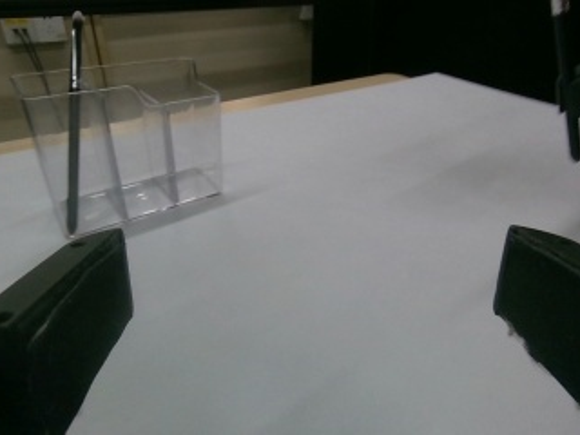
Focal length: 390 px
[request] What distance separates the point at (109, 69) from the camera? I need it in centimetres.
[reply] 28.9
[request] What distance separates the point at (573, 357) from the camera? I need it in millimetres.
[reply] 71
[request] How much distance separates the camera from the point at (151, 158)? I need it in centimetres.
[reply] 27.9
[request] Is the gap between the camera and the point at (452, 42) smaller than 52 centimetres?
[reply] no
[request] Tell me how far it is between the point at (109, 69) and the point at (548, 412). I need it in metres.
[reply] 0.343
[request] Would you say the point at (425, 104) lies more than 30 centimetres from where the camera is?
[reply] yes
